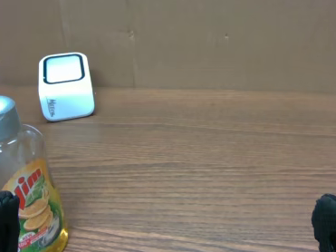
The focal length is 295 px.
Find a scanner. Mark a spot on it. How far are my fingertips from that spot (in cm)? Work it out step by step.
Where the fingertips would meet: at (173, 208), depth ≈ 9.5 cm
Scanner: at (65, 87), depth ≈ 51.2 cm
Ahead = object depth - fingertip depth = 51.2 - 9.5 = 41.7 cm
Right of the fingertips ≈ -18.9 cm
Down from the fingertips ≈ -5.7 cm
Straight-line distance = sqrt(ahead^2 + right^2 + down^2) = sqrt(41.7^2 + (-18.9)^2 + (-5.7)^2) = 46.1 cm
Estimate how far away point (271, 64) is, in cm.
59.5
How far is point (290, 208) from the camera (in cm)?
33.0
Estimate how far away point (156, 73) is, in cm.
63.7
